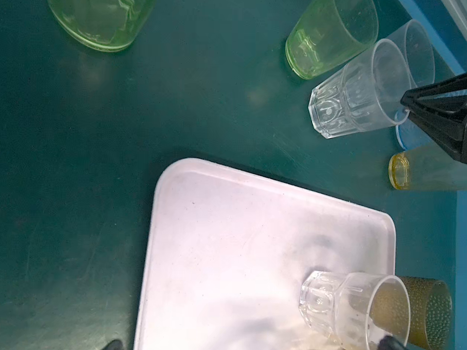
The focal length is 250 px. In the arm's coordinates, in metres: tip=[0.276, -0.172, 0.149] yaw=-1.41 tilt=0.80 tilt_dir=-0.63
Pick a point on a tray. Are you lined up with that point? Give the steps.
Tray: pixel (244, 232)
Spot straight below the gripper: (154, 274)
Error right in the picture ≈ 0.087 m
Error up in the picture ≈ 0.028 m
Picture right, in the arm's axes = (cos(yaw), sin(yaw)) = (cos(-1.41), sin(-1.41)) = (0.160, -0.987)
Picture up, in the arm's axes = (-sin(yaw), cos(yaw)) = (0.987, 0.160)
Move = error right * picture right + error up * picture up = 0.087 * (0.160, -0.987) + 0.028 * (0.987, 0.160) = (0.042, -0.081) m
New position = tip + move = (0.276, -0.172) + (0.042, -0.081) = (0.318, -0.253) m
Distance to move = sqrt(0.042^2 + (-0.081)^2) = 0.091 m
Lined up (within 0.02 m)? 0.091 >= 0.02, so no
